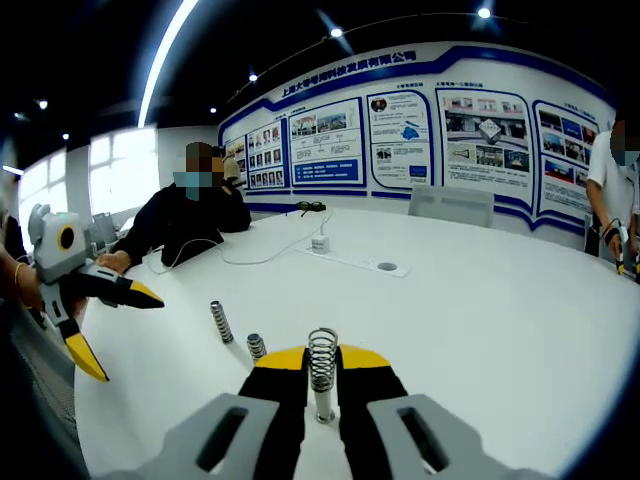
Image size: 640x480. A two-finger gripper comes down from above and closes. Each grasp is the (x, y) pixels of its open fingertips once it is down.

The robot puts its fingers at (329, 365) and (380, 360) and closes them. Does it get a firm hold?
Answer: No

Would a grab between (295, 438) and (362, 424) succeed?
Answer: No

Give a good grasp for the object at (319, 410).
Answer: [[292, 411], [355, 402]]

